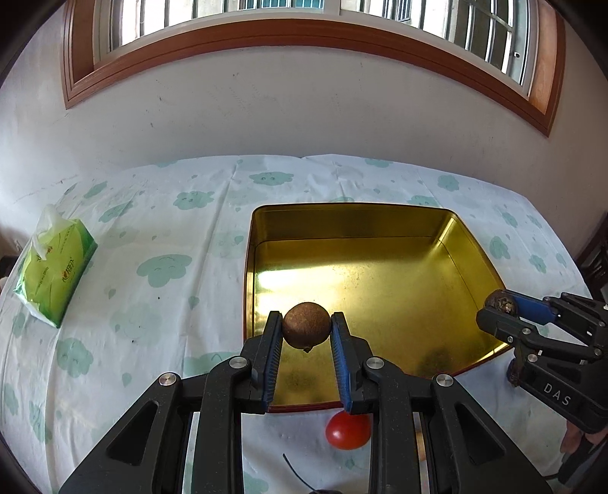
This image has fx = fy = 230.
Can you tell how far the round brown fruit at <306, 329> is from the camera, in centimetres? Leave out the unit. 10.7
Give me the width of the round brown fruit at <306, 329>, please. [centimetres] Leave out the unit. 2.5
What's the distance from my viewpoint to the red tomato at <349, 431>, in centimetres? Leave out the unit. 11.5
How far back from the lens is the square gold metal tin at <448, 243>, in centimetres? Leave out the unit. 25.3
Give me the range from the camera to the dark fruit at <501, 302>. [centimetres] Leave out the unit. 12.8
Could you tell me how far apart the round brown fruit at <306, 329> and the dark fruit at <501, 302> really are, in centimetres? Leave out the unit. 14.8
